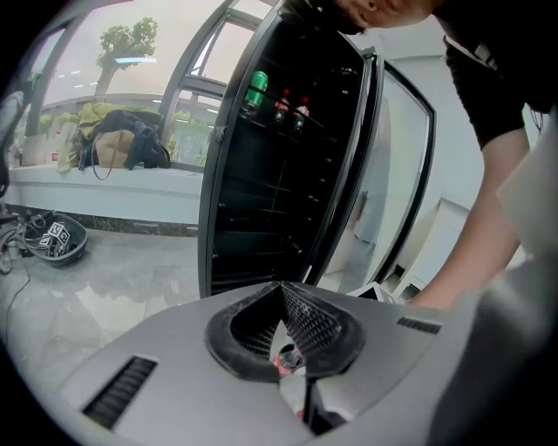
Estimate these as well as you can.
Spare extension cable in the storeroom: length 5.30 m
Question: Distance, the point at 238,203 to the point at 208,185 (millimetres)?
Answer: 306 millimetres

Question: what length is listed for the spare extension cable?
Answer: 5.30 m

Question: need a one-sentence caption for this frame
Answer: A wrist-camera view of a gripper in front of an open black drinks fridge, with a person leaning in at the right.

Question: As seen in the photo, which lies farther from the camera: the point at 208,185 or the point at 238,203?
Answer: the point at 238,203

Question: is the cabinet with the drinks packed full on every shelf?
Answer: No, most of its shelves look empty.

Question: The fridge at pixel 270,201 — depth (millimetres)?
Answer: 615 millimetres

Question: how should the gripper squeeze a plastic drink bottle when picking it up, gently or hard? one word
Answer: Gently

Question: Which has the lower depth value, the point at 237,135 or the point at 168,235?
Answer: the point at 237,135

